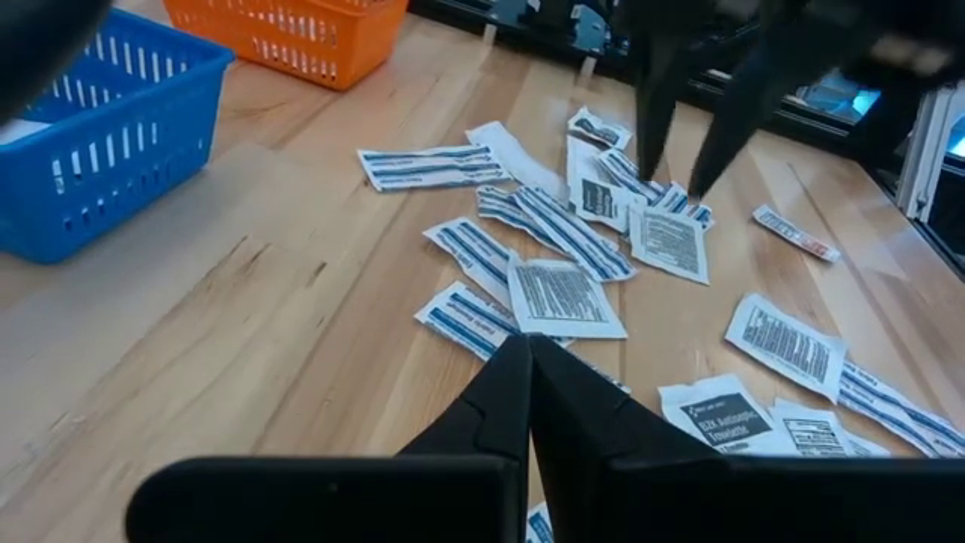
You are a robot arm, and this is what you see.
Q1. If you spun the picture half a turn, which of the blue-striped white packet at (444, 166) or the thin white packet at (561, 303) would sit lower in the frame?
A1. the blue-striped white packet

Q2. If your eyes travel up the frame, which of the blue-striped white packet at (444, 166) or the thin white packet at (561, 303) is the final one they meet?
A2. the blue-striped white packet

